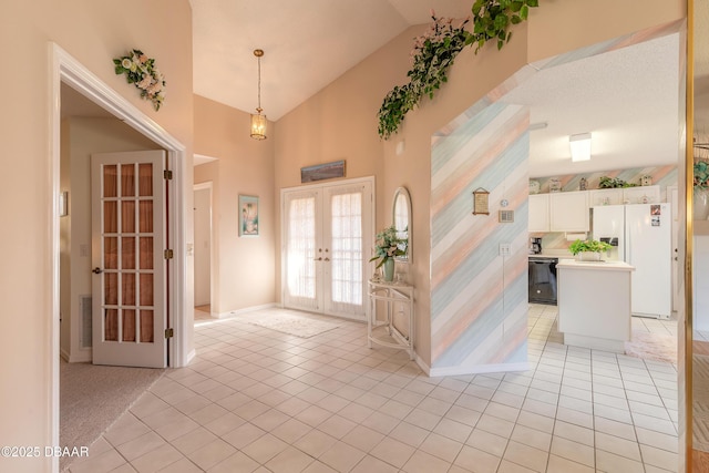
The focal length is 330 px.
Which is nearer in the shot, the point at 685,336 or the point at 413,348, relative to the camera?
the point at 685,336

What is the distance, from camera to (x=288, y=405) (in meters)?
2.49

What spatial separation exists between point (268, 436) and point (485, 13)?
295 centimetres

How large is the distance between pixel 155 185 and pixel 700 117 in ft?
12.2

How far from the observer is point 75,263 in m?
3.32

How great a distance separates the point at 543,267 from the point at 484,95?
479 cm

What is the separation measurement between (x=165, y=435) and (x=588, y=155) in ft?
16.8

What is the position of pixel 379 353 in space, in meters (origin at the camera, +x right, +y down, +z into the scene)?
(0.27, 1.26, 3.57)

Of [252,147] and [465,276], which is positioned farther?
[252,147]

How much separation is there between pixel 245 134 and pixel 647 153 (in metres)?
6.13

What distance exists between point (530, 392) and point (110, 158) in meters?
4.34

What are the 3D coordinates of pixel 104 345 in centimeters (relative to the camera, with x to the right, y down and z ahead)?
(-244, 106, 324)

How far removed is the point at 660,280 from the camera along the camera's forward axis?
495cm

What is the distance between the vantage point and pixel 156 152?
3137 mm

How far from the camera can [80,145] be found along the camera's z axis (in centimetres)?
333

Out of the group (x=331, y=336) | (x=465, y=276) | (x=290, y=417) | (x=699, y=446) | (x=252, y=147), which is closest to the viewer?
(x=699, y=446)

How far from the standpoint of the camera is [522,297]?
3.12 metres

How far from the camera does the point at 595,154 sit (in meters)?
4.88

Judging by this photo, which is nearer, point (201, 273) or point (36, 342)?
point (36, 342)

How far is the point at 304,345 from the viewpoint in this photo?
3.87 meters

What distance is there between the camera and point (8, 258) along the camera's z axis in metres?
1.31

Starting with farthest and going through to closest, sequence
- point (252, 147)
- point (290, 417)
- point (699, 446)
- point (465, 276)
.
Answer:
point (252, 147)
point (465, 276)
point (290, 417)
point (699, 446)

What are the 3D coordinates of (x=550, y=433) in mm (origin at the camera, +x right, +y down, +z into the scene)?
(1256, 1266, 2129)
